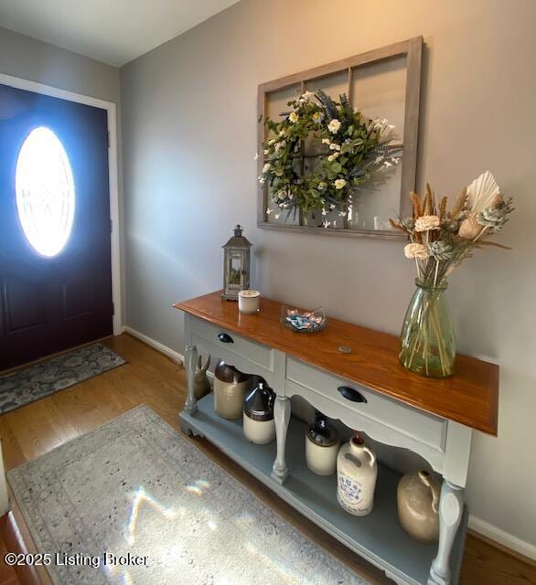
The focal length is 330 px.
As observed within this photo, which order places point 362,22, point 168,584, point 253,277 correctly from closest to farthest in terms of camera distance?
point 168,584 → point 362,22 → point 253,277

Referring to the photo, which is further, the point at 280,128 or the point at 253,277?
the point at 253,277

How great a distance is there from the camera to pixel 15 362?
2637 mm

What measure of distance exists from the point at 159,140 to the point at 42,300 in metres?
1.61

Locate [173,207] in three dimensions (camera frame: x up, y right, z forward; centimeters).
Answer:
(66, -73, 253)

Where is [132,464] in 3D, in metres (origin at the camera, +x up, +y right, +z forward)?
(-0.91, -0.72, 1.73)

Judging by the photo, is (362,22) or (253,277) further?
(253,277)

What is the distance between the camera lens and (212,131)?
2.13 meters

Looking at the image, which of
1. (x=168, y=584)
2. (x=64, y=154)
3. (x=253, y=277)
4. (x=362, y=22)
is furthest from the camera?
(x=64, y=154)

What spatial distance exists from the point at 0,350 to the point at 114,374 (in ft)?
2.88

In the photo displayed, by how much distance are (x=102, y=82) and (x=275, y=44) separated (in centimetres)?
181

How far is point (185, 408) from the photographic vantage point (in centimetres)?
200

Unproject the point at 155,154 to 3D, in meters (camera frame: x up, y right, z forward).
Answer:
(1.09, -0.89, 2.61)

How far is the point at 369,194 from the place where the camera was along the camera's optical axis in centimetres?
150

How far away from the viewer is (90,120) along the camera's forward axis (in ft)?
8.95

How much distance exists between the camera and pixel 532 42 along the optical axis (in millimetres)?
1094

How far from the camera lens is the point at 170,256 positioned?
2.64 m

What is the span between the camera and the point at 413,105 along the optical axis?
1.32 metres

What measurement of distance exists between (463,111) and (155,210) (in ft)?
7.26

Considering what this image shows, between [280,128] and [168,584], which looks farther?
[280,128]

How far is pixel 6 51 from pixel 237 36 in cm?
167

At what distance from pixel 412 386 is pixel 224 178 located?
1641 mm

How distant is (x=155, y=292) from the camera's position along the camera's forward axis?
288cm
